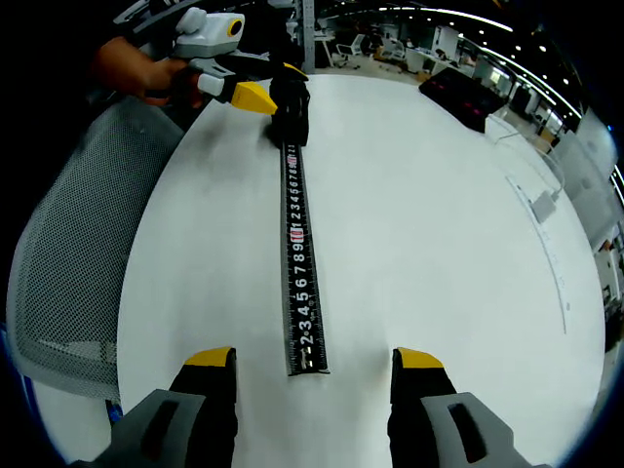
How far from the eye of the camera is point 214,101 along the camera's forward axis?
0.365 metres

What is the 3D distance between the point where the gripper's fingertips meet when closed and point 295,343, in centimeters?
1.6

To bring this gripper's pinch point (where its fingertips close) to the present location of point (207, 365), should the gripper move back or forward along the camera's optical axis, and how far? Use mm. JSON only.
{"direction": "back", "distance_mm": 50}

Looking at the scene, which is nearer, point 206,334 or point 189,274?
point 206,334

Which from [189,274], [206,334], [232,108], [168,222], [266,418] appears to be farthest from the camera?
[232,108]

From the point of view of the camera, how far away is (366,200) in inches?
7.61

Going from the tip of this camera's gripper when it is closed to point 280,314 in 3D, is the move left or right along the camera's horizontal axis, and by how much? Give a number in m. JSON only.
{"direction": "left", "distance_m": 0.029}

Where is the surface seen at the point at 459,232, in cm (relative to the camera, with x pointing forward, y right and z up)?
(17.4, 14.9, 1.6)

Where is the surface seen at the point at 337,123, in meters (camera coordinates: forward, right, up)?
(0.266, 0.035, 0.185)

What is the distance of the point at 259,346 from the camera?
134mm

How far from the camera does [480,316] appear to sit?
5.30 inches

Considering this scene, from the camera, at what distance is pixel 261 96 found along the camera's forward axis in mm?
139

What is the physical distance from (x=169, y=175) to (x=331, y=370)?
309mm

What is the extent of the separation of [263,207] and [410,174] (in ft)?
0.552

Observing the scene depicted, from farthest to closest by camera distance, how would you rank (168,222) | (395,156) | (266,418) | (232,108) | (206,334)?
1. (232,108)
2. (395,156)
3. (168,222)
4. (206,334)
5. (266,418)

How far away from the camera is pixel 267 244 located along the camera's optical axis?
174mm

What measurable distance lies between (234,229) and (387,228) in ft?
0.459

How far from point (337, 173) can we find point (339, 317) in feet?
0.486

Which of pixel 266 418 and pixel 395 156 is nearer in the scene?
pixel 266 418

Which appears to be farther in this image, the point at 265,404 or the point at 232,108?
the point at 232,108

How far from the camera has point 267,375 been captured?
12.4 cm

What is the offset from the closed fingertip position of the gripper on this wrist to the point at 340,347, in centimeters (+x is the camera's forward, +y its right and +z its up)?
(0.8, 1.5, -0.8)

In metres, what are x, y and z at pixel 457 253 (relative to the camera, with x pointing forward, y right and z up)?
(0.163, 0.137, -0.006)

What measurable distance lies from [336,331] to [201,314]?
0.357 ft

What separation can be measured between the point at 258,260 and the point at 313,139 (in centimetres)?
17.7

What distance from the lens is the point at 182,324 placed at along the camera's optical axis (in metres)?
0.140

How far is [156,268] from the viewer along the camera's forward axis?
16.3 centimetres
